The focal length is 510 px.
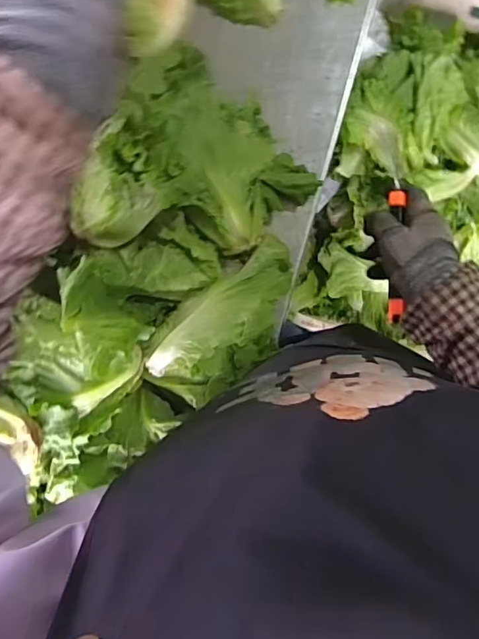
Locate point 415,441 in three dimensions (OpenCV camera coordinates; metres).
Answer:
(0.082, 0.057, 0.237)

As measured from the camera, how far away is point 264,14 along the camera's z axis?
0.54 meters

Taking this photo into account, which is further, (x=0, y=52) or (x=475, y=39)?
(x=475, y=39)

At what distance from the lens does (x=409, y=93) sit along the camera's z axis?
80.8 cm

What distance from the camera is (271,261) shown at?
1.643 feet

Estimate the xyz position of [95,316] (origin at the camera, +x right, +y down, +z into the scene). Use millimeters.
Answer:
(-128, -3, 447)

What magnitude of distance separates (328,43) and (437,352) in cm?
34.6

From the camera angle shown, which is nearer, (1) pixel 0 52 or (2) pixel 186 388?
(1) pixel 0 52

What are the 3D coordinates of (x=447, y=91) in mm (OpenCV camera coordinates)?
(320, -351, 795)

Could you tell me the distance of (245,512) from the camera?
0.693 ft

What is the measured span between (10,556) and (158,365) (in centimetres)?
26.4

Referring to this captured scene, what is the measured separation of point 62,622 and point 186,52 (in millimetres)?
514

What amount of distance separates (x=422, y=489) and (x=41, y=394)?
0.33 meters

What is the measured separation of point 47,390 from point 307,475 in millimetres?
293

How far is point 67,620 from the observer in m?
0.21

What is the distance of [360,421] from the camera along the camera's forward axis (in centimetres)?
25.2

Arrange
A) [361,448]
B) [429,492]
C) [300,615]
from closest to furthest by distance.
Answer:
[300,615] → [429,492] → [361,448]

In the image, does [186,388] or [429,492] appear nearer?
[429,492]

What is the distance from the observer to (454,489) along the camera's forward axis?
21.2 cm

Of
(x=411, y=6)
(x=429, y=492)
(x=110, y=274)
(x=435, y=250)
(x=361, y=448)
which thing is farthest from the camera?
(x=411, y=6)

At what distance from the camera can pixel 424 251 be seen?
428mm

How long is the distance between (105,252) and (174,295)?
0.08 m

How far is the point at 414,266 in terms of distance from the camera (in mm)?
424
